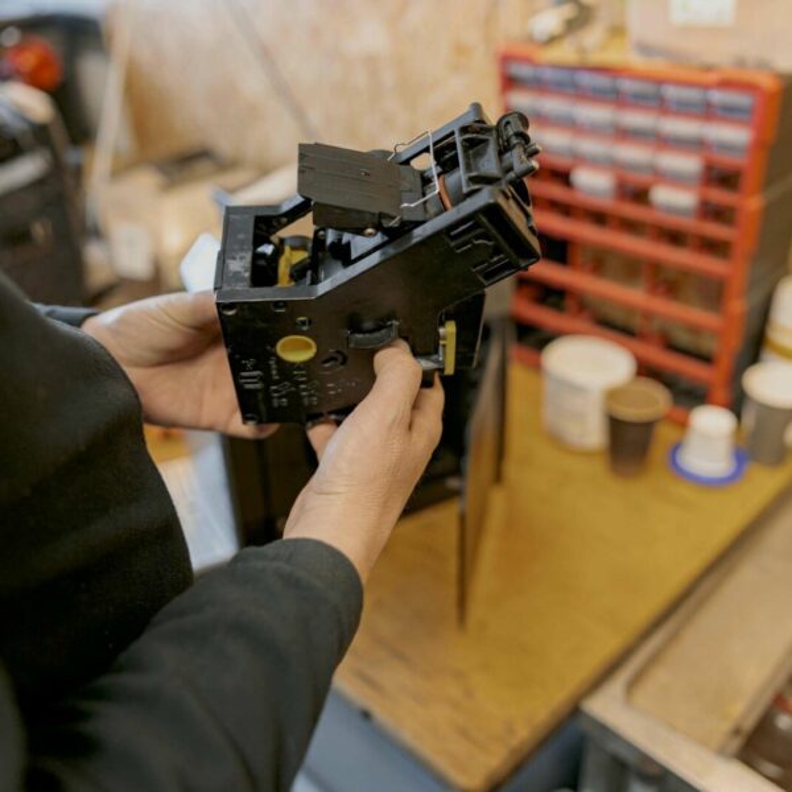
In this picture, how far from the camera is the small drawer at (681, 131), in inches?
53.3

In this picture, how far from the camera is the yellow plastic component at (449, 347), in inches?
37.5

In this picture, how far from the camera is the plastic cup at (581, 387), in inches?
57.8

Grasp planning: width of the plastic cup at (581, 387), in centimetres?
9.2

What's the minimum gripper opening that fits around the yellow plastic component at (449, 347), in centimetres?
1.2

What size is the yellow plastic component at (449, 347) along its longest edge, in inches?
1.5

